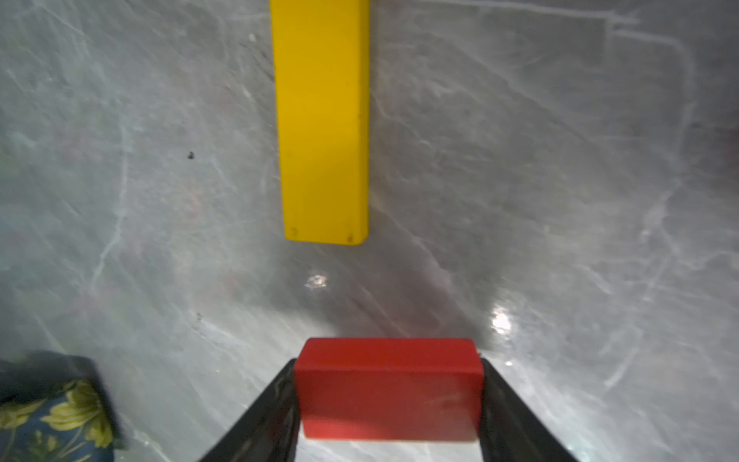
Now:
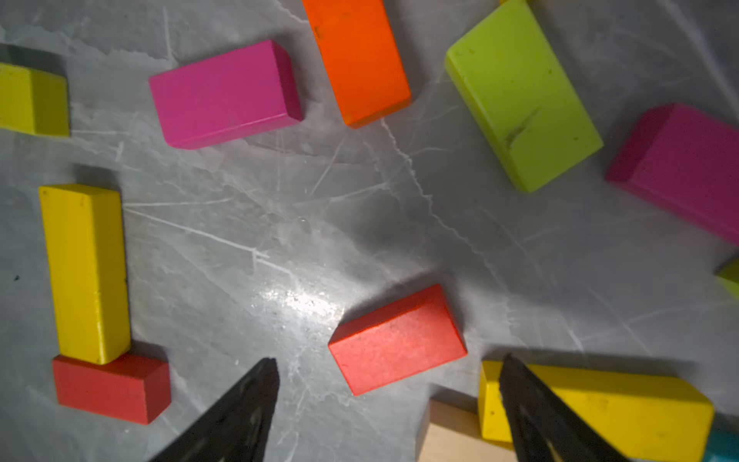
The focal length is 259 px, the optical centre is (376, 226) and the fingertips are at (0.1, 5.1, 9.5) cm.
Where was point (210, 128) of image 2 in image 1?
out of view
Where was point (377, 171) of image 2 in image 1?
out of view
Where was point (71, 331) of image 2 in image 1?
[306, 200]
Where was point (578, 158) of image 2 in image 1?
out of view
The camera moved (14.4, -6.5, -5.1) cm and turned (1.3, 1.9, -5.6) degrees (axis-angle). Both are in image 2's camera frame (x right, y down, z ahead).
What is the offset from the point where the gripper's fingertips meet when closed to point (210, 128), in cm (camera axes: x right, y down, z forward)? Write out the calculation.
In image 1: out of view, so can't triangulate
Depth by eye ≈ 11.4 cm
Right of the camera ≈ -7.4 cm
Down from the camera ≈ -4.0 cm
Offset = (right, down, depth) − fingertips = (-7.4, -4.0, 11.4) − (0.1, 5.1, 9.5) = (-7.5, -9.1, 1.9) cm
Between the fingers? no
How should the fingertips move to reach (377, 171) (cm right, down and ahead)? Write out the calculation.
In image 1: out of view, so can't triangulate
Depth by eye ≈ 12.1 cm
Right of the camera ≈ 0.0 cm
Down from the camera ≈ -2.4 cm
Offset = (right, down, depth) − fingertips = (0.0, -2.4, 12.1) − (0.1, 5.1, 9.5) = (-0.1, -7.5, 2.6) cm
Between the fingers? no
